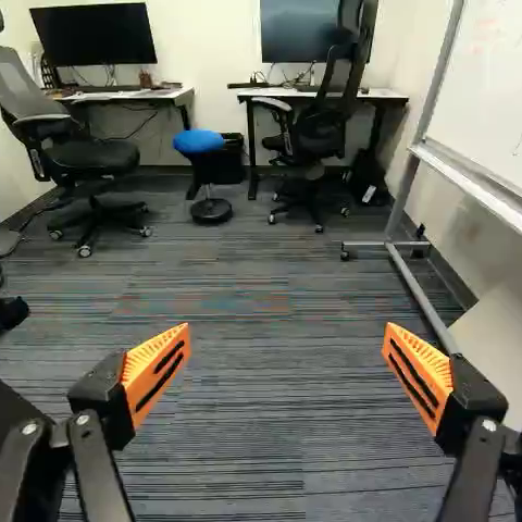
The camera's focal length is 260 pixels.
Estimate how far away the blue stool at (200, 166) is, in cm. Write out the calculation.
Physical span ≈ 61.3 cm
Edges: (197, 130), (207, 223)
Apparent span = √((207 - 197)² + (223 - 130)²) = 94 px
Depth = focal length · physical span / apparent span = 260 · 61.3 / 94 = 169.6 cm
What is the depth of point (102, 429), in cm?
10.2
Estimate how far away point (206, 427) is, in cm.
90.5
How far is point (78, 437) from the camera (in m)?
0.097
